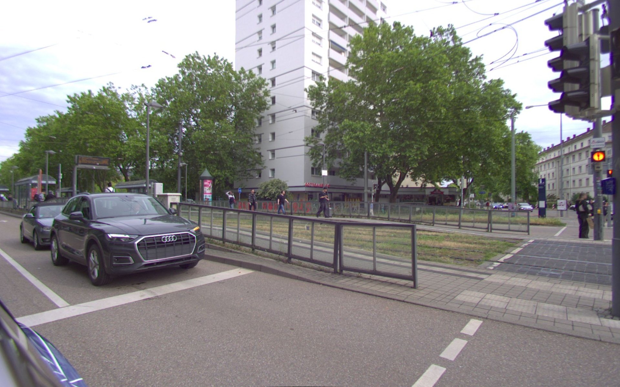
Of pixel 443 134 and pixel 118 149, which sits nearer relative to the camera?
pixel 443 134

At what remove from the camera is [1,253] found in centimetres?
1022

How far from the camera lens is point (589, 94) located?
142 inches

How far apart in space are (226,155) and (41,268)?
35.1m

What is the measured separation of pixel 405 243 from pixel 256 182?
4300cm

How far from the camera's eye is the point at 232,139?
41413 mm

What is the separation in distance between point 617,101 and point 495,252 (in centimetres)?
627

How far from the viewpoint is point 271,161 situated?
50627mm

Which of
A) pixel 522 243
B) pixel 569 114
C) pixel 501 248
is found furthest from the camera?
pixel 522 243

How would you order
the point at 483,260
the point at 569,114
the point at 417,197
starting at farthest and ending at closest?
the point at 417,197, the point at 483,260, the point at 569,114

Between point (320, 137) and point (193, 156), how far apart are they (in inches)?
737

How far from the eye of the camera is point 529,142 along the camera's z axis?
164ft

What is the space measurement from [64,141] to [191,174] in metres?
26.2

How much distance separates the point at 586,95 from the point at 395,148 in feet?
97.2

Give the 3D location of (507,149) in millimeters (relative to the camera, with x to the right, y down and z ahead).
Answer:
(20085, -4115, 32057)

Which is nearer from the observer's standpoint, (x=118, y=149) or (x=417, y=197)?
(x=118, y=149)

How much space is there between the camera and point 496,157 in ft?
109

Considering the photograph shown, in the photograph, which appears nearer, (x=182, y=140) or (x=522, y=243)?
(x=522, y=243)

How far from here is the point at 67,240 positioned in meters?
6.41

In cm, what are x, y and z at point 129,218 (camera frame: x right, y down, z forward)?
(-407, 59, 748)

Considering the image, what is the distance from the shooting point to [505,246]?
10.1 meters

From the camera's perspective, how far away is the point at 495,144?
101ft

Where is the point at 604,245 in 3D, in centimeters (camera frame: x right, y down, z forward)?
(981, 169, 1056)
